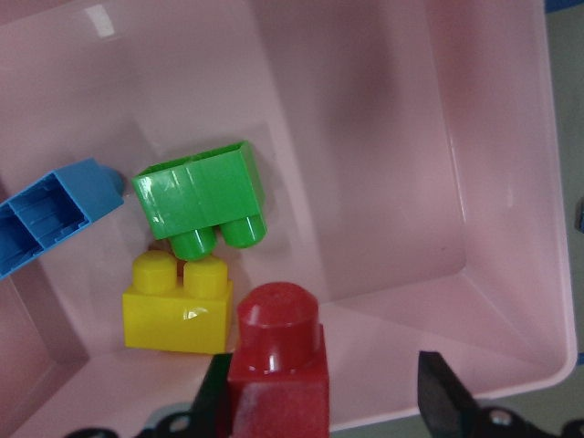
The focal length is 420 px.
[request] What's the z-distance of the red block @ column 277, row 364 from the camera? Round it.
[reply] 14cm
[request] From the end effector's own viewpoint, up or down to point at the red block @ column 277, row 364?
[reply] up
